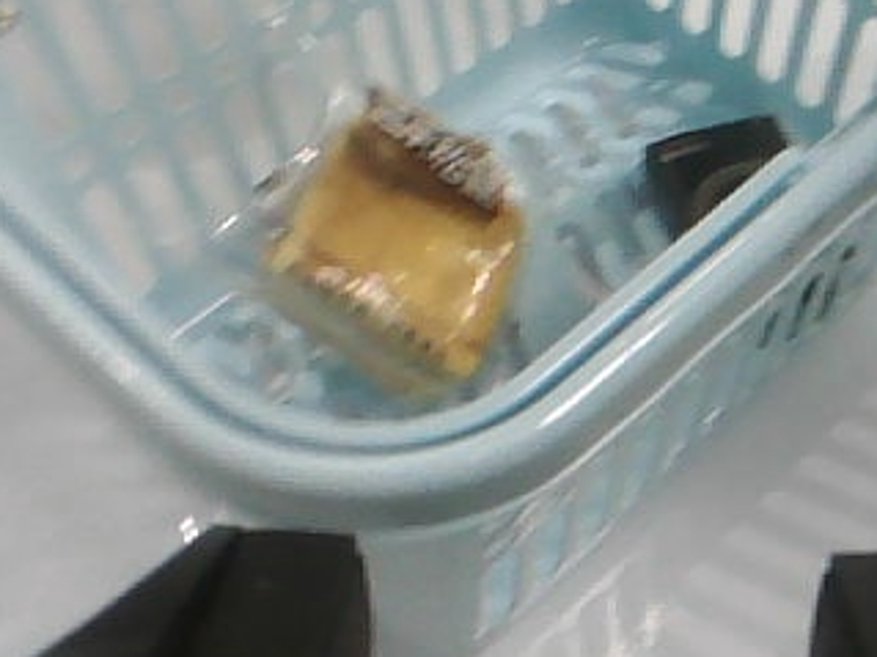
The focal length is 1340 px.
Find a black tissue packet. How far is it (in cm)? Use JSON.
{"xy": [696, 169], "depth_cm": 49.2}
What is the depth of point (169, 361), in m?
0.256
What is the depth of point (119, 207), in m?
0.429
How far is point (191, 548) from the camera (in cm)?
10.9
